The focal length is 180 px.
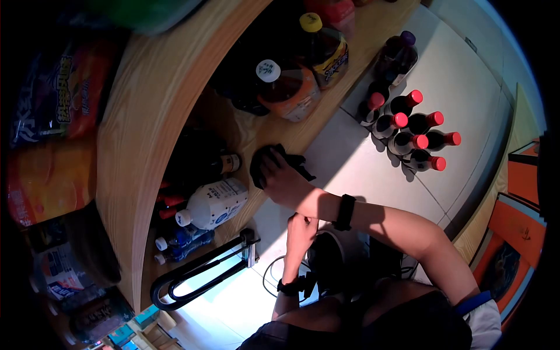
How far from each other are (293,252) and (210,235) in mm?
281

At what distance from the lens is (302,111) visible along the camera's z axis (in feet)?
1.05

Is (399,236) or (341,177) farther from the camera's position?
(341,177)

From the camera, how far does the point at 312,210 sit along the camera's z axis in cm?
30.3

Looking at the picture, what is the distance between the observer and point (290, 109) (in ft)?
0.93

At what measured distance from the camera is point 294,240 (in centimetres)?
38.7

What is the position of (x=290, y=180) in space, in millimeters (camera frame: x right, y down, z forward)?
(24, 7, 338)

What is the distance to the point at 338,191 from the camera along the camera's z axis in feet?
1.47

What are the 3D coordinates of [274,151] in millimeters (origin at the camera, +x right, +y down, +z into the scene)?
(-8, -57, 408)

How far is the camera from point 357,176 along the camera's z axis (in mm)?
431

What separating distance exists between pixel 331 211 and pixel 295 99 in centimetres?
19.7

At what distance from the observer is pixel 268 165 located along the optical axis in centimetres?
39.2

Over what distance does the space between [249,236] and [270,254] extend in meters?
0.10

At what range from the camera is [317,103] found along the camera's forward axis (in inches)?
14.19

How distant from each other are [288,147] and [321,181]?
0.13 m

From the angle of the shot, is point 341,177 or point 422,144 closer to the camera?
point 422,144

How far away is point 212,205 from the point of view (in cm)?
33.2

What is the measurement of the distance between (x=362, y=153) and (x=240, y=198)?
0.32m

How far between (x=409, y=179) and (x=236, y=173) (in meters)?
0.46

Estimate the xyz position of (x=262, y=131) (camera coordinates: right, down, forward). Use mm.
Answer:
(-38, -112, 430)
